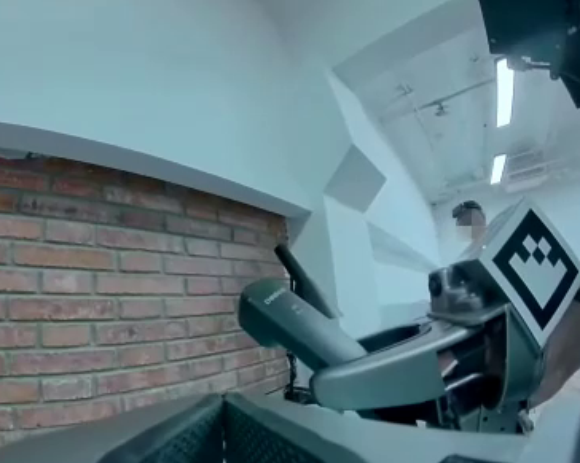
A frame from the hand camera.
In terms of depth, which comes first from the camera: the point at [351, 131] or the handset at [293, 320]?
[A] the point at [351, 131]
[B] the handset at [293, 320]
[B]
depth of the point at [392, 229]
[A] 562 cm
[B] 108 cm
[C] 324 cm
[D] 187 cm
[D]
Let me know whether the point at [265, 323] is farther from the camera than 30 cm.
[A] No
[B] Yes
[A]
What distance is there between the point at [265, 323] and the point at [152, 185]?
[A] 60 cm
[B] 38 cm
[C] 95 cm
[A]
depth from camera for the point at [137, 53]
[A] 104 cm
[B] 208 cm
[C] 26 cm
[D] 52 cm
[D]
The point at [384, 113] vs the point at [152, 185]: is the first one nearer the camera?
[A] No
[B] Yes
[A]
